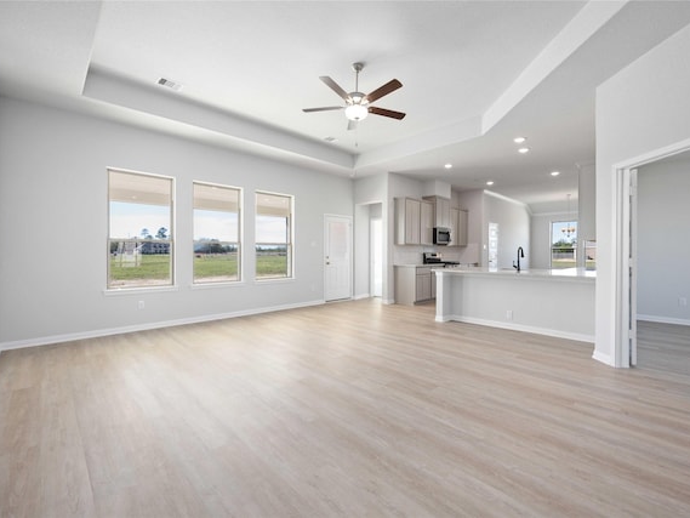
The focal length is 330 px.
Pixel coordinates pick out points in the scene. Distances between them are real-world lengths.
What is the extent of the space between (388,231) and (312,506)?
654cm

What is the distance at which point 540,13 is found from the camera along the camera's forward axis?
9.60 ft

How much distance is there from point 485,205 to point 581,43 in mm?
7787

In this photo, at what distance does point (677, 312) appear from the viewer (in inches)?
211

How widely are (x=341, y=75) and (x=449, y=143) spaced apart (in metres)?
2.44

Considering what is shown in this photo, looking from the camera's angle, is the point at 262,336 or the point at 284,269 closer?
the point at 262,336

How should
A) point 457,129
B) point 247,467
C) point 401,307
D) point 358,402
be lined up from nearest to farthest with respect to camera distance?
point 247,467 < point 358,402 < point 457,129 < point 401,307

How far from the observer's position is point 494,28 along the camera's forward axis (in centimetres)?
318

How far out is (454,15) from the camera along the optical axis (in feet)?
9.94

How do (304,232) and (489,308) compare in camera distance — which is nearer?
(489,308)

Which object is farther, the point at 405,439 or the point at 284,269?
the point at 284,269

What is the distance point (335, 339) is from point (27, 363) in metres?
3.42

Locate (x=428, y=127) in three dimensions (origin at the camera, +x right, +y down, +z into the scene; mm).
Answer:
(1514, -2344, 5884)

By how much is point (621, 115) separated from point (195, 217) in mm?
6098

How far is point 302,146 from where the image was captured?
21.4 feet

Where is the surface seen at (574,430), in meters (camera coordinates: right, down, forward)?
(1.55, 1.15, 2.18)

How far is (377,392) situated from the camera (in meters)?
2.85

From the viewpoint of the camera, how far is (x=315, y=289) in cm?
765

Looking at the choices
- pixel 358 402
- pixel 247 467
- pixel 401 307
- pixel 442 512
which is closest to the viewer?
pixel 442 512

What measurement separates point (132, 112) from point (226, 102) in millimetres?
1214

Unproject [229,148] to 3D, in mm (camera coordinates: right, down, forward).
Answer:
(-2065, -1996, 6094)

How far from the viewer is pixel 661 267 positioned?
556 cm

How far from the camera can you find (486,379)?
10.1 feet
